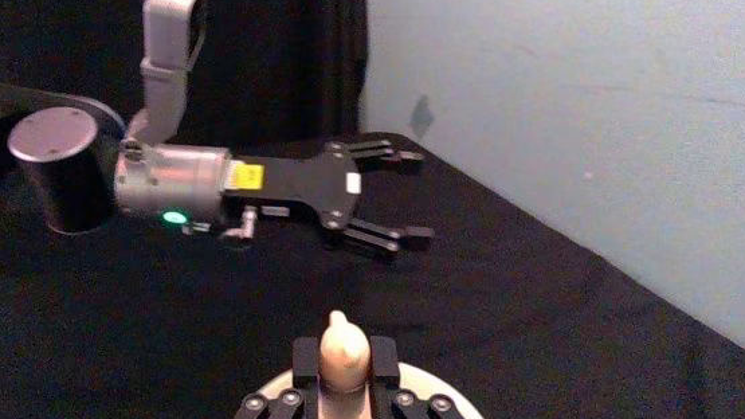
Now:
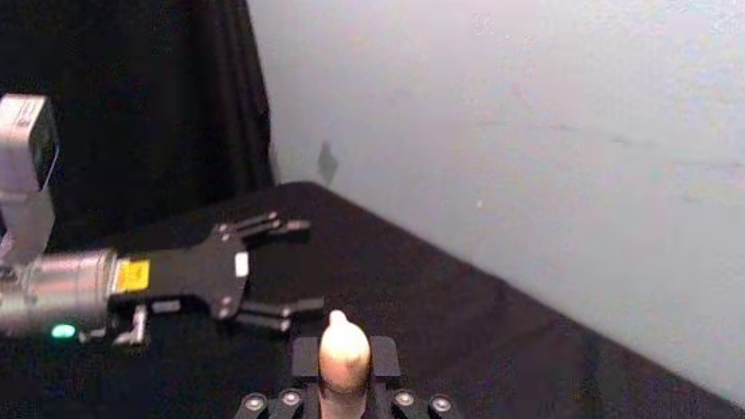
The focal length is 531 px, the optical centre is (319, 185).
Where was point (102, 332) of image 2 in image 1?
[207, 227]
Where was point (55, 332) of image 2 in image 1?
[167, 217]
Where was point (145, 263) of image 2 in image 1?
[259, 168]
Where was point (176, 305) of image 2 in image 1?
[284, 211]
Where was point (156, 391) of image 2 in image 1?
[240, 297]
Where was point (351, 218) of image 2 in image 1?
[440, 173]
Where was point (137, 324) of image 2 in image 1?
[246, 221]
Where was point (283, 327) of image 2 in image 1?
[391, 247]
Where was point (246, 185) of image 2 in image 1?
[332, 128]
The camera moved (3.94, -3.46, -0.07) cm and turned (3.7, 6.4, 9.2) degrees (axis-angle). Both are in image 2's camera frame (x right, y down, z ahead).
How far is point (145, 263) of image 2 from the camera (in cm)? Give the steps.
Match in image 1: (259, 168)
Lens distortion: small
Without the rotation = (259, 168) rotated by (-3.7, -6.4, -9.2) degrees = (199, 217)
Shift in x = 199 − 145 = 54 px
Pixels from centre = 199 − 319 = -120 px
Depth = (focal length × move right − pixels from centre × move ahead) ÷ shift = (531 × 3.94 − (-120) × (-0.07)) ÷ 54 = (2092.14 − 8.4) ÷ 54 = 2083.74 ÷ 54 = 38.6 cm
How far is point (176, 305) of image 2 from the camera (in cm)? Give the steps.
Match in image 1: (284, 211)
Lens distortion: small
Without the rotation = (284, 211) rotated by (-3.7, -6.4, -9.2) degrees = (231, 256)
Shift in x = 231 − 176 = 55 px
Pixels from centre = 231 − 319 = -88 px
Depth = (focal length × move right − pixels from centre × move ahead) ÷ shift = (531 × 3.94 − (-88) × (-0.07)) ÷ 55 = (2092.14 − 6.16) ÷ 55 = 2085.98 ÷ 55 = 37.9 cm
